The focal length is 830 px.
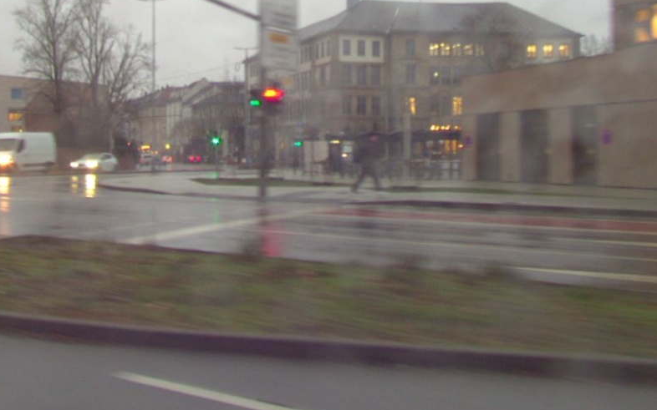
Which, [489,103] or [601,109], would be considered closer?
[601,109]

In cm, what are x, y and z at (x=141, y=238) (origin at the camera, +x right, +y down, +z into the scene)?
(-300, 53, 1310)

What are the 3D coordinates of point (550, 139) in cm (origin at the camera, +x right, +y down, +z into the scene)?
(824, -250, 3287)

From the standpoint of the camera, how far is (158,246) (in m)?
11.2

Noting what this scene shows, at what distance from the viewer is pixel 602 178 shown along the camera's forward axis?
30.6 meters

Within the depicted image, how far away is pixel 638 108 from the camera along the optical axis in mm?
28958

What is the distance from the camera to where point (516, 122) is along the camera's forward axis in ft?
114

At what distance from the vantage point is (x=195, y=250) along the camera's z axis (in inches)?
430

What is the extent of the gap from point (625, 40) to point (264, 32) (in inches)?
511

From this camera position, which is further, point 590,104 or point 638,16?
point 590,104

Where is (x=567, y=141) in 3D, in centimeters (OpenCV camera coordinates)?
(868, -234, 3212)

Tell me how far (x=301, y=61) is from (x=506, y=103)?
13378mm

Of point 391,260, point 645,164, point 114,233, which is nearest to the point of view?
point 391,260

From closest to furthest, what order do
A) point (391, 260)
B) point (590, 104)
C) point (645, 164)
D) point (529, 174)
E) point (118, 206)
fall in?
1. point (391, 260)
2. point (118, 206)
3. point (645, 164)
4. point (590, 104)
5. point (529, 174)

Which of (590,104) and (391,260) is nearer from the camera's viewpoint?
(391,260)

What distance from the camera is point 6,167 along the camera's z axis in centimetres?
4330

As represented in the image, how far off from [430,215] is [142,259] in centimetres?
867

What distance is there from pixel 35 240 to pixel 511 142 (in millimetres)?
26246

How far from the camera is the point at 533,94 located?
111ft

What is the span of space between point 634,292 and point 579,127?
614 cm

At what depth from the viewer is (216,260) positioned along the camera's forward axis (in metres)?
10.0

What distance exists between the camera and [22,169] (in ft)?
145

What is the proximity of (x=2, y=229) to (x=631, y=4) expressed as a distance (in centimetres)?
2262
